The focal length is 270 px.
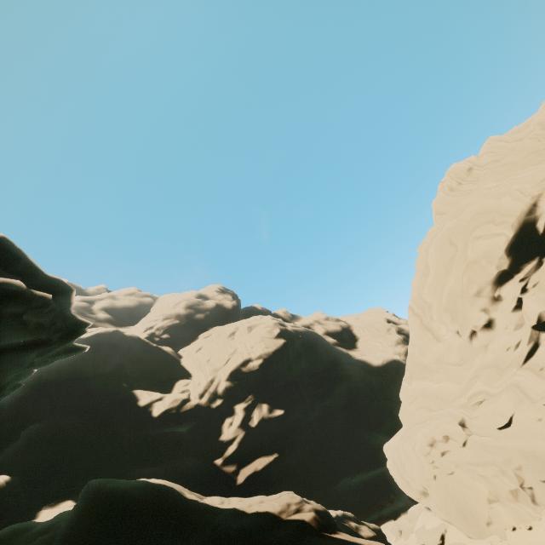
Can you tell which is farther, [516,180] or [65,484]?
[65,484]

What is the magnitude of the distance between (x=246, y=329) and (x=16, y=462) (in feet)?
124

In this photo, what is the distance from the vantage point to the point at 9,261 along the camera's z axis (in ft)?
33.1

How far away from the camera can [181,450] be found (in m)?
41.2

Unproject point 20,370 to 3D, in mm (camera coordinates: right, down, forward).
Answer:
(-9761, 3782, 10570)

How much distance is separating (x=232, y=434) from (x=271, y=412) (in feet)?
23.1

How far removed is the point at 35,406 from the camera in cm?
4231

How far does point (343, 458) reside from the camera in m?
44.3

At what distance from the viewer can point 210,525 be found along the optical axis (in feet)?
35.4

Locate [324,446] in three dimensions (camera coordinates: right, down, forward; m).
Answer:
(8.64, 29.22, 45.72)

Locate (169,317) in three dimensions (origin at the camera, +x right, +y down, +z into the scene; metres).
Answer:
(-25.96, 11.22, 68.38)

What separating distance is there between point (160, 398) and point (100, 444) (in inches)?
404

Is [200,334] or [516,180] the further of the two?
[200,334]

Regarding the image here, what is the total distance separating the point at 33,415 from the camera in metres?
42.0

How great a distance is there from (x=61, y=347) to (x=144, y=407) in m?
37.1

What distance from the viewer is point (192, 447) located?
141 feet

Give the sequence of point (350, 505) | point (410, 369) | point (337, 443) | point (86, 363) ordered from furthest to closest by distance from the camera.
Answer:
point (86, 363) > point (337, 443) > point (350, 505) > point (410, 369)

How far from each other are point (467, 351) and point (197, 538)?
24043mm

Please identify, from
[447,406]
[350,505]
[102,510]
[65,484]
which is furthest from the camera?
[350,505]

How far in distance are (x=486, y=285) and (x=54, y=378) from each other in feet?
210

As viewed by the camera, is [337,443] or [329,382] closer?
[337,443]

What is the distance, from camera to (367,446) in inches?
1860

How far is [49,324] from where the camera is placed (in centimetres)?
899
